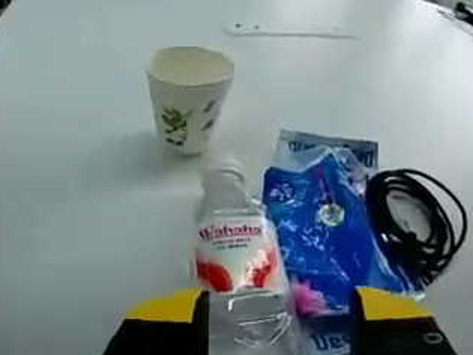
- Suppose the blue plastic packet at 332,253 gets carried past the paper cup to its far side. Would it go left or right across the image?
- Left.
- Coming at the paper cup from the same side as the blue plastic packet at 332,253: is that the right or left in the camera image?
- Right.
